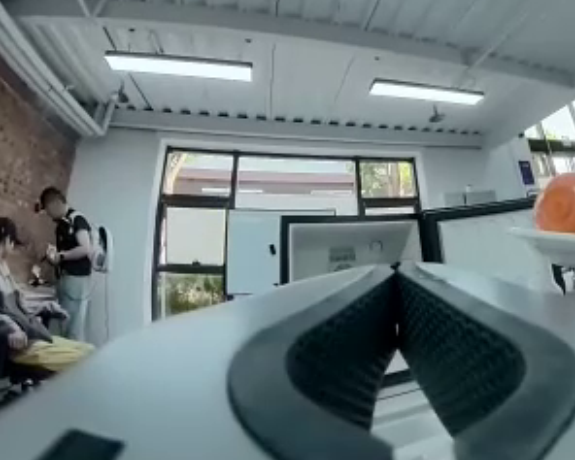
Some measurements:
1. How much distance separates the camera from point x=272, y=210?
approximately 3.93 m
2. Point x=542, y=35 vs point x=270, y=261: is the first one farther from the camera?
no
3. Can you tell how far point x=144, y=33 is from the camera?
approximately 2.17 m
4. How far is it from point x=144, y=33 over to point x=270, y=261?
approximately 2.56 m
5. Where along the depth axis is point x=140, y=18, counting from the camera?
approximately 1.77 m
